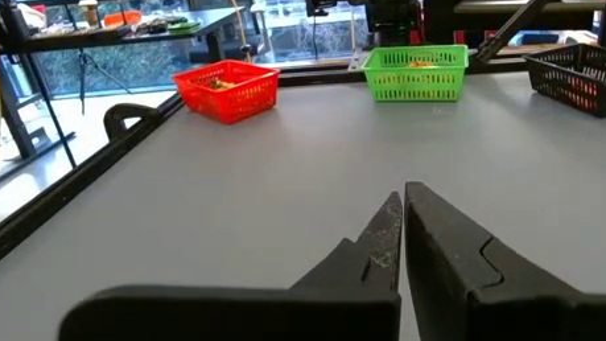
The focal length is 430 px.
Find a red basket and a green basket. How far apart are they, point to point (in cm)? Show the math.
Red basket: at (227, 90), depth ≈ 61.0 cm
Green basket: at (416, 72), depth ≈ 61.4 cm
Difference across the image ≈ 27.1 cm
Depth difference = 61.4 − 61.0 = 0.4 cm
Straight-line distance = √(difference across the image² + depth difference²) = √(27.1² + 0.4²) = 27.1 cm
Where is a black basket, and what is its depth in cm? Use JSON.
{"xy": [596, 82], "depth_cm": 51.6}
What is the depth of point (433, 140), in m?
0.52
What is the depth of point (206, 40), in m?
2.35
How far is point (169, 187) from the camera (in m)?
0.47
